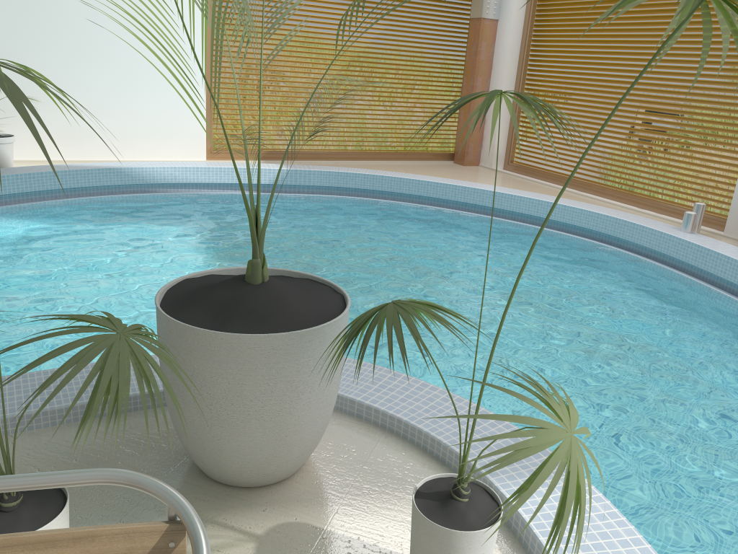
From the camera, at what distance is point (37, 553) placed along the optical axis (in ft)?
3.42

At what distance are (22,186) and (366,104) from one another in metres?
5.11

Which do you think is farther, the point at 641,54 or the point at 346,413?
the point at 641,54

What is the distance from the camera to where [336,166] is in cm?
918

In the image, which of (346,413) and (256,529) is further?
(346,413)

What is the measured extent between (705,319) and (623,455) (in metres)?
2.44

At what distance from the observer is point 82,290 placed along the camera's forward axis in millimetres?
4586

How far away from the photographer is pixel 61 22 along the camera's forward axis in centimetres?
741

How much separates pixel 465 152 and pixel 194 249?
18.5 feet

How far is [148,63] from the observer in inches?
313

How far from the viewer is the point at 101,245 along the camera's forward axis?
562cm

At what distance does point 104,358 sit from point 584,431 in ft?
3.48

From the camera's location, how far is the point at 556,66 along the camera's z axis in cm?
924

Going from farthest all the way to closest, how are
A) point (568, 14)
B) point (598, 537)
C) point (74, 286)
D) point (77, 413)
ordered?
point (568, 14), point (74, 286), point (77, 413), point (598, 537)

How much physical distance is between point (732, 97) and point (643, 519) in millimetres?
5939

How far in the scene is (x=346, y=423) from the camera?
8.82ft

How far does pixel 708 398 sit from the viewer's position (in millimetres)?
3715

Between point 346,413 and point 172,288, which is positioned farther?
point 346,413

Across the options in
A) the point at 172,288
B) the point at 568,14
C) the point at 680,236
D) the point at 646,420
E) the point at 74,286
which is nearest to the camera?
the point at 172,288

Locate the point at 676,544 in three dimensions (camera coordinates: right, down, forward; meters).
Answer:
(1.21, 1.05, 2.51)

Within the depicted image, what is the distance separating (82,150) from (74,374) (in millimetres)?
7455

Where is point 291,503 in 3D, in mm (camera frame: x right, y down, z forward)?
(-264, 770, 2179)

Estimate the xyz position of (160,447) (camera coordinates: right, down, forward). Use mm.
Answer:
(-791, 647, 2424)
